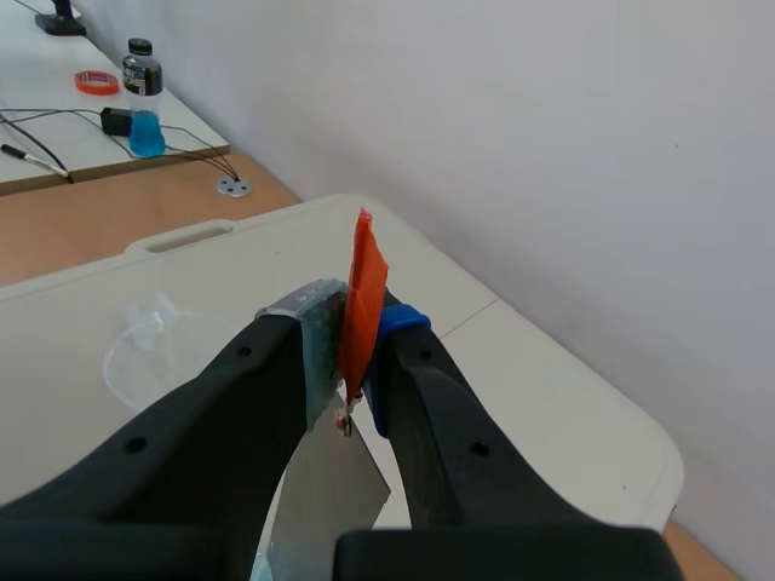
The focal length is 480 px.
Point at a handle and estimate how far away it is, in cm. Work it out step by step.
Position in the image: (197, 233)
Opposite edges: (128, 252), (235, 222)
Size in pixels = √((235 − 128)² + (252 − 222)²) = 111 px
Physical size ≈ 12.7 cm
Depth = focal length × physical size ÷ size in pixels = 480 × 12.7 ÷ 111 = 54.9 cm
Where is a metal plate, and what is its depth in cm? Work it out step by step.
Position in the image: (227, 187)
Opposite edges: (215, 183), (251, 190)
Size in pixels = √((251 − 215)² + (190 − 183)²) = 37 px
Physical size ≈ 7.6 cm
Depth = focal length × physical size ÷ size in pixels = 480 × 7.6 ÷ 37 = 98.6 cm
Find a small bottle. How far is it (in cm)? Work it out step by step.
Position in the image: (143, 85)
Opposite edges: (140, 39), (148, 157)
Size in pixels = √((148 − 140)² + (157 − 39)²) = 118 px
Physical size ≈ 22.8 cm
Depth = focal length × physical size ÷ size in pixels = 480 × 22.8 ÷ 118 = 92.7 cm
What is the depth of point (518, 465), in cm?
6.3
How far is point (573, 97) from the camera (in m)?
0.600
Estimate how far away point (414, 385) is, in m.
0.081
